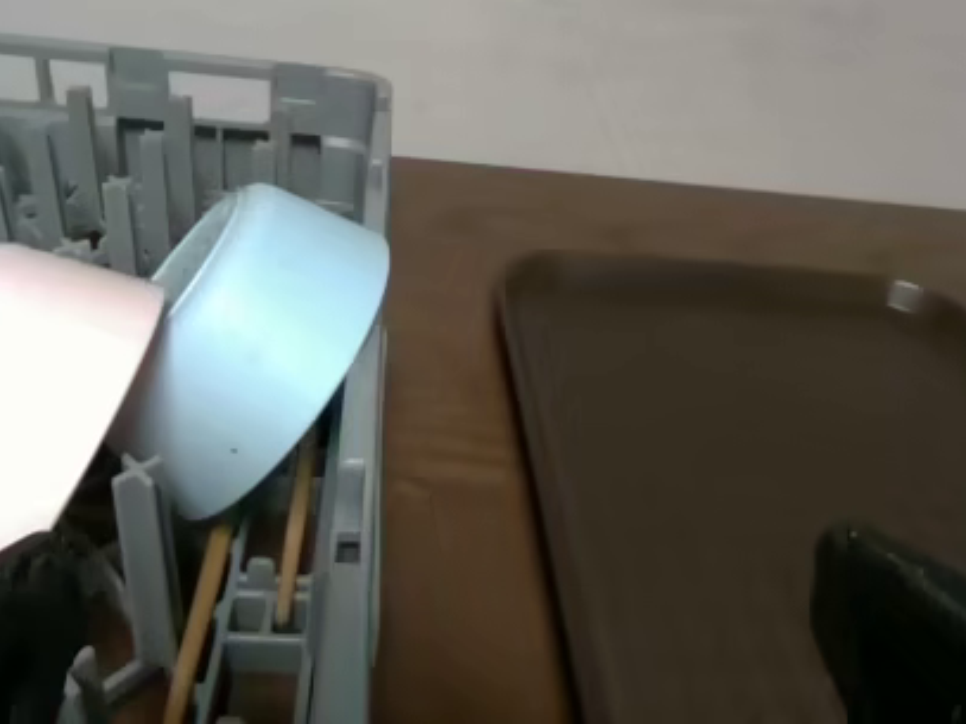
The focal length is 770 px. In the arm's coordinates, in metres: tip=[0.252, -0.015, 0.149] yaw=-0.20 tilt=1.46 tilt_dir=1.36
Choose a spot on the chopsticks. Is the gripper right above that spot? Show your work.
Chopsticks: at (205, 606)
Where the gripper would land: below the image
Offset right in the image ≈ -0.053 m
Offset up in the image ≈ 0.087 m
Image right, in the arm's axes = (cos(yaw), sin(yaw)) = (cos(-0.20), sin(-0.20)) = (0.980, -0.199)
Image up, in the arm's axes = (-sin(yaw), cos(yaw)) = (0.199, 0.980)
Move = offset right · image right + offset up · image up = -0.053 · (0.980, -0.199) + 0.087 · (0.199, 0.980) = (-0.035, 0.096) m
New position = tip + move = (0.252, -0.015) + (-0.035, 0.096) = (0.217, 0.081) m
Distance to move = √((-0.035)² + 0.096²) = 0.102 m
Lined up (within 0.02 m)? 0.102 ≥ 0.02, so no
